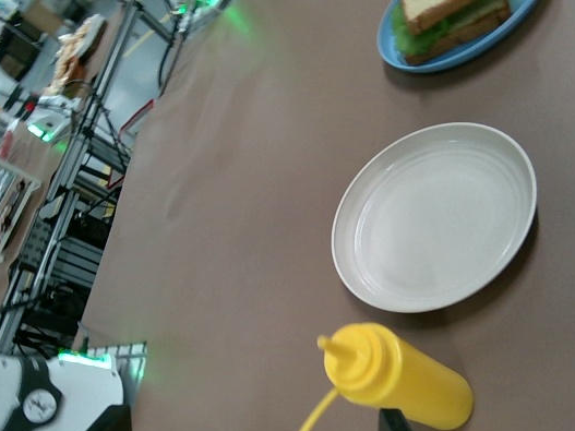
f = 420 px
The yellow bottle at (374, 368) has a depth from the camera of 9 inches.
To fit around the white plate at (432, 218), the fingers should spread 8 inches.
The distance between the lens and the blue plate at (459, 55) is 18 inches.
